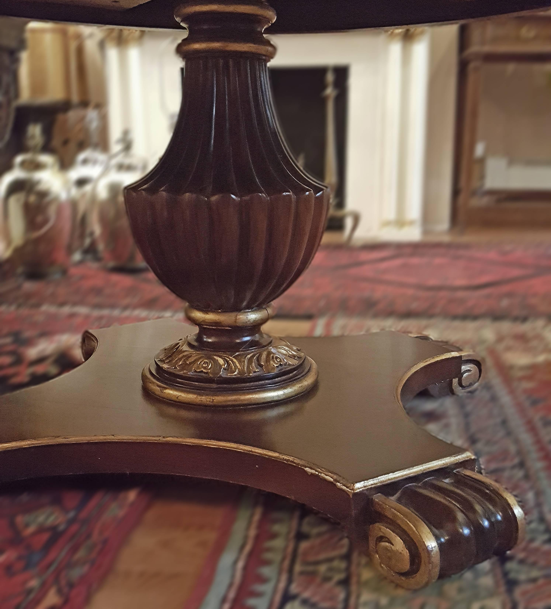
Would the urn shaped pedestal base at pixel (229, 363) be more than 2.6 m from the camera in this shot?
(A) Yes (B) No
(B)
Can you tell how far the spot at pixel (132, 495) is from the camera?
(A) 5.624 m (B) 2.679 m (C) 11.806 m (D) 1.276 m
(D)
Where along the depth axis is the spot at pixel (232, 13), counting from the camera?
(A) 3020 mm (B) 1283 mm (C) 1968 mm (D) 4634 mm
(B)
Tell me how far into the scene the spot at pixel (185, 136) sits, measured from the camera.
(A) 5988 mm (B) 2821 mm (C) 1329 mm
(C)
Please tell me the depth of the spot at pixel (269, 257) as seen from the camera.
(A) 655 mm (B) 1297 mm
(B)
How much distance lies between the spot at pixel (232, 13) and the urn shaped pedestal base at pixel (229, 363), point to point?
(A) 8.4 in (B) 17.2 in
(B)
